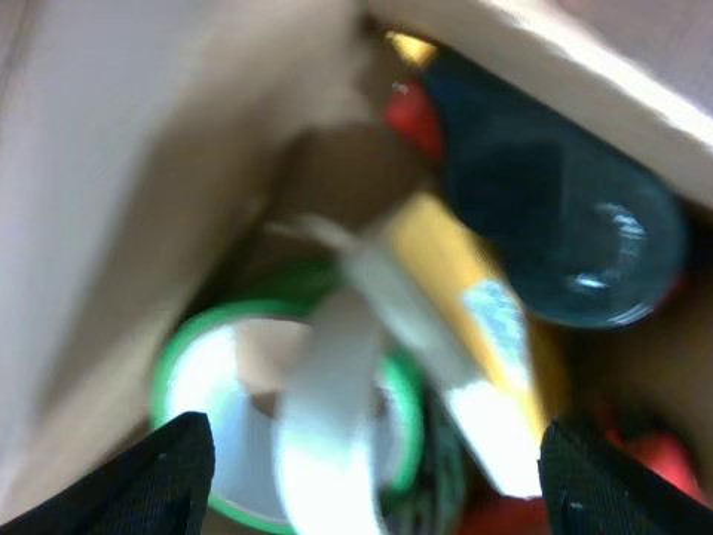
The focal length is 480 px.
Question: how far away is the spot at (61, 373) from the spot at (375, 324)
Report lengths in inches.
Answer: 3.0 inches

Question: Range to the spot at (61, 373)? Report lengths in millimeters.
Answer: 117 millimeters

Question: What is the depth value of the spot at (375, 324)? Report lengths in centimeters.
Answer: 12.4 centimeters

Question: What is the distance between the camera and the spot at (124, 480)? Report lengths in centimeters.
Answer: 6.7 centimeters

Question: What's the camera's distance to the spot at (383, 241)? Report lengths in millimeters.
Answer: 116 millimeters

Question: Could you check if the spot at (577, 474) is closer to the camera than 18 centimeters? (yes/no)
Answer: yes

